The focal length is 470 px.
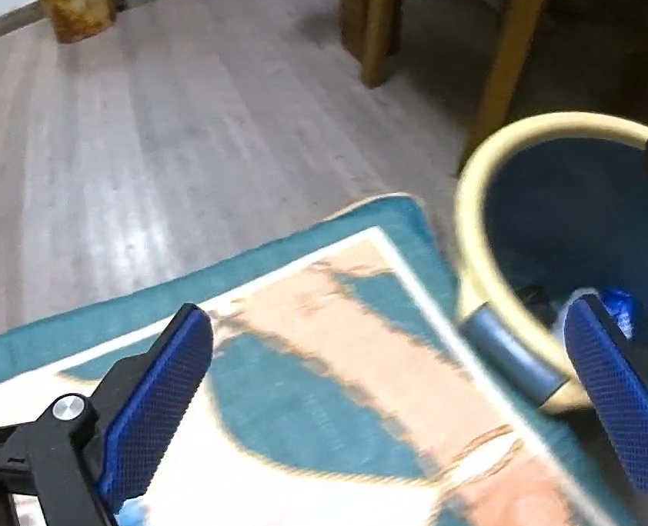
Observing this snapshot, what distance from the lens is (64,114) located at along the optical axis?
832 mm

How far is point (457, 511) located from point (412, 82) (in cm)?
77.8

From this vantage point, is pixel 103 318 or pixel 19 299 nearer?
pixel 103 318

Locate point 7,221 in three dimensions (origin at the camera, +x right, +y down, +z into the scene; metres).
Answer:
(-0.536, -0.042, 0.667)

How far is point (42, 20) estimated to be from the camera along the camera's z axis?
3.833 ft

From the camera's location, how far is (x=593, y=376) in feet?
0.307

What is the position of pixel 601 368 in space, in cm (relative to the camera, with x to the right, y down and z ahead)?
(5.9, 2.6, 9.0)

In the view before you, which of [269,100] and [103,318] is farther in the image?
[269,100]

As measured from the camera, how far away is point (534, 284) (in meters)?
0.464

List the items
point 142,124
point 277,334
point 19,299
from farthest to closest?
point 142,124
point 19,299
point 277,334

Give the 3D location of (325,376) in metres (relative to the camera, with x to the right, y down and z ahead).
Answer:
(0.000, 0.065, 0.266)

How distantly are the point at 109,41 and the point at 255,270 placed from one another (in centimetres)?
102.9

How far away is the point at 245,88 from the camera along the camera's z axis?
842mm

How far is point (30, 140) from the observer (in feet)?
2.597

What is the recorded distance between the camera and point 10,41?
1.103m

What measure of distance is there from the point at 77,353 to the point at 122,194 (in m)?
0.470

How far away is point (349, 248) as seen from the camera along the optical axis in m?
0.313

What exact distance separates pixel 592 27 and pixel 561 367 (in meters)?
1.164

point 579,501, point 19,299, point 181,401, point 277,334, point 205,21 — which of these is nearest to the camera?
point 181,401

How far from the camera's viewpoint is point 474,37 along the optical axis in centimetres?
93.6

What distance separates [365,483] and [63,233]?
609 mm

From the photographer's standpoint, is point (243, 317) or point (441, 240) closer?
point (243, 317)

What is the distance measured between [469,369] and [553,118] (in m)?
0.222
